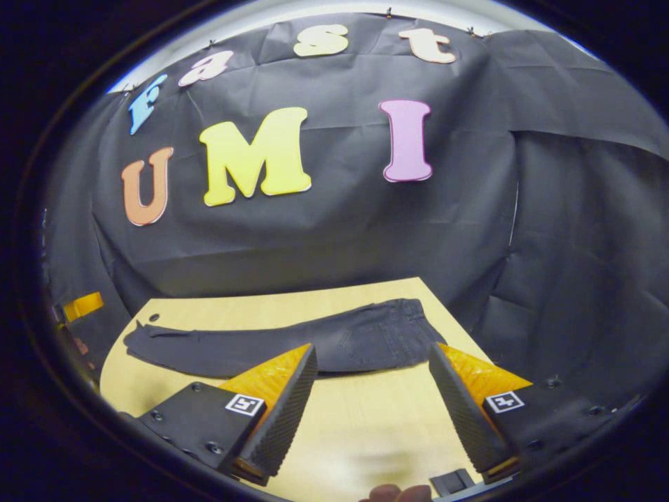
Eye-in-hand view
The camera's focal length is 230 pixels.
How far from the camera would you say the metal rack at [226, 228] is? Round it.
no metal rack visible
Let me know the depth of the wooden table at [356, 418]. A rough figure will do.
270 millimetres
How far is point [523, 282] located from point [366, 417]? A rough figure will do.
814 millimetres
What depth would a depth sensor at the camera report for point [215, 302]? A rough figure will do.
715 millimetres
